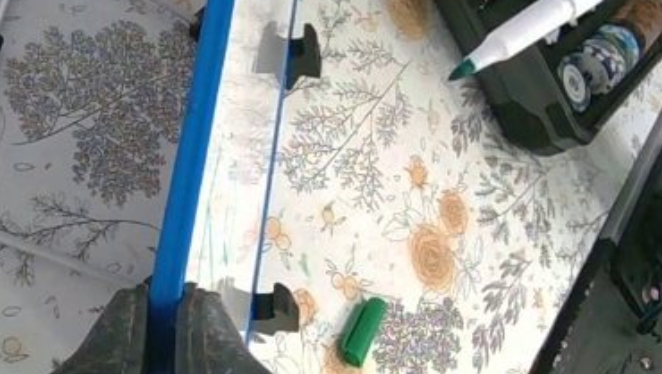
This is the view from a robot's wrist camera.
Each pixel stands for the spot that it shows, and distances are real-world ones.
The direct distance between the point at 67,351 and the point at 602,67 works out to 17.0 inches.
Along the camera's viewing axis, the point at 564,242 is 23.9 inches out.
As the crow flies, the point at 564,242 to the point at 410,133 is 6.7 inches.
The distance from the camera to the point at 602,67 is 23.0 inches.
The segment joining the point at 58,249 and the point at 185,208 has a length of 7.7 inches.
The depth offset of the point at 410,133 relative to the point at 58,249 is 7.7 inches.
